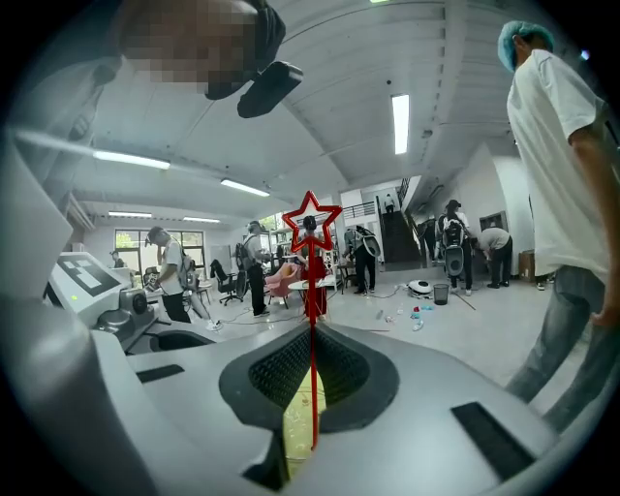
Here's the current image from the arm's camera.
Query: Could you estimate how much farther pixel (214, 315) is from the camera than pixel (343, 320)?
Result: 0.56 m
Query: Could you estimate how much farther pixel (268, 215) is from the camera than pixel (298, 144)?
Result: 3.12 m
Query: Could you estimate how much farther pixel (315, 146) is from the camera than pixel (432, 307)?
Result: 0.60 m
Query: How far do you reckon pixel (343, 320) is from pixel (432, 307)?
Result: 1.45 m
